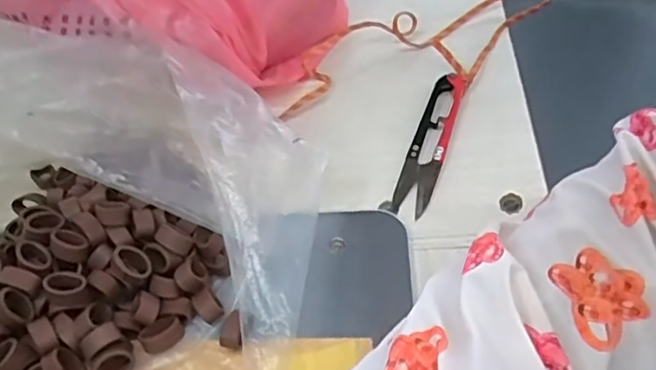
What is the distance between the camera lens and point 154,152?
13.01 inches

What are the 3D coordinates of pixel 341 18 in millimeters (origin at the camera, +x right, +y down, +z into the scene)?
(10, -118, 430)

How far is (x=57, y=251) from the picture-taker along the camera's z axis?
1.020 feet

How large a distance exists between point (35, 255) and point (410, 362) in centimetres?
21.0

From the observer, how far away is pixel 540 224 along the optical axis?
241 mm

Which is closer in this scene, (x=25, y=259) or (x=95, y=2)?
(x=25, y=259)

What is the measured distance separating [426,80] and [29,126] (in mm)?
244

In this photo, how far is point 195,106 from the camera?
318mm

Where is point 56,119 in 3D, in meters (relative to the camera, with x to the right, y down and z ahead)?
(-0.148, -0.036, 0.328)

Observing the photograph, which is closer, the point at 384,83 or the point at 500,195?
the point at 500,195

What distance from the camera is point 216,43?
0.368 metres

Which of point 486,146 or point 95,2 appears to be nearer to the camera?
point 486,146

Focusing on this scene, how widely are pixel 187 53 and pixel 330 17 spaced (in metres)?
0.110

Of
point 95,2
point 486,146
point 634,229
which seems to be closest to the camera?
point 634,229

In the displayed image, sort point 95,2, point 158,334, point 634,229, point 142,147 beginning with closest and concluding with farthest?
point 634,229 < point 158,334 < point 142,147 < point 95,2

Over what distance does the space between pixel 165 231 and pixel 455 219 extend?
158mm

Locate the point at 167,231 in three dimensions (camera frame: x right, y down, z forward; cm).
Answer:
(-8.3, 2.4, 31.1)

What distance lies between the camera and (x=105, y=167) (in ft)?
1.056

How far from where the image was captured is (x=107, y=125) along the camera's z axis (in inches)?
12.95

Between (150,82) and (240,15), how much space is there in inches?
2.88

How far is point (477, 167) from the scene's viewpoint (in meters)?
0.359

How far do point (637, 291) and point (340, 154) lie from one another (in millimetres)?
194

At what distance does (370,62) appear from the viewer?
0.423 m
